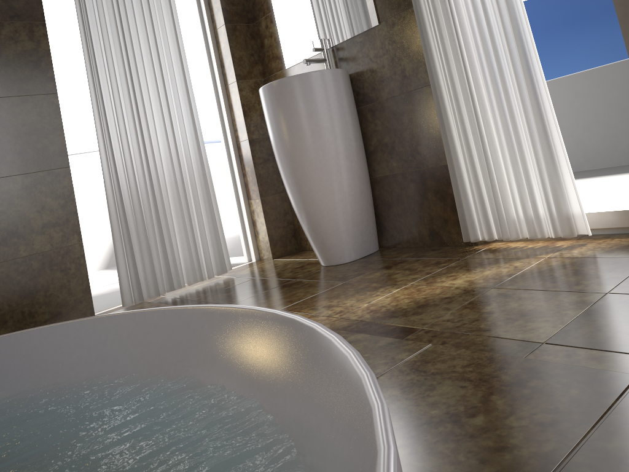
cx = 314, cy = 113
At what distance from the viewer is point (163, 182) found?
8.94ft

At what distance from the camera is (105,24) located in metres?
2.70

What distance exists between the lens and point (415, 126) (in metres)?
2.43

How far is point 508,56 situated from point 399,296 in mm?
975

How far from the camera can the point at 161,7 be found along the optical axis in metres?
2.96

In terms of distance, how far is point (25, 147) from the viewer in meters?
2.40

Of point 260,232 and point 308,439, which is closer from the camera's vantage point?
point 308,439

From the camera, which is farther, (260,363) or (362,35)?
(362,35)

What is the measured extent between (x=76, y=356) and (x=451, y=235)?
1.57m

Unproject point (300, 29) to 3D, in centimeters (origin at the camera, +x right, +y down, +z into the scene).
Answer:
(-8, -48, 298)

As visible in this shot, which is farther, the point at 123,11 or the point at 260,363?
the point at 123,11

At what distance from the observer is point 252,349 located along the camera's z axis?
102cm

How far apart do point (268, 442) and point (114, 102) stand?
2152 millimetres

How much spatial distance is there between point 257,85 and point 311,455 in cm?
267

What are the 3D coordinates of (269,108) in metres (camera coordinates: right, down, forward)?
(-0.21, -0.03, 2.53)

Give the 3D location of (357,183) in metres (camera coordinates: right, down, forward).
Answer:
(0.20, 0.33, 2.49)

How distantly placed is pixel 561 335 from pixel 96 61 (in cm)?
232

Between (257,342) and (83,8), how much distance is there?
2.16 metres

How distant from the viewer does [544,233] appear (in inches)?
77.4

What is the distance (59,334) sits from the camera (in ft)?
4.48

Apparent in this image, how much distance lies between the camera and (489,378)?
0.74 m

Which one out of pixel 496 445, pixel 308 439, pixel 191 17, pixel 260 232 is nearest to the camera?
pixel 496 445

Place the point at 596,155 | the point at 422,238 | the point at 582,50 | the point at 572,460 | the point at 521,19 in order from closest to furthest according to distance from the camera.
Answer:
1. the point at 572,460
2. the point at 521,19
3. the point at 422,238
4. the point at 596,155
5. the point at 582,50
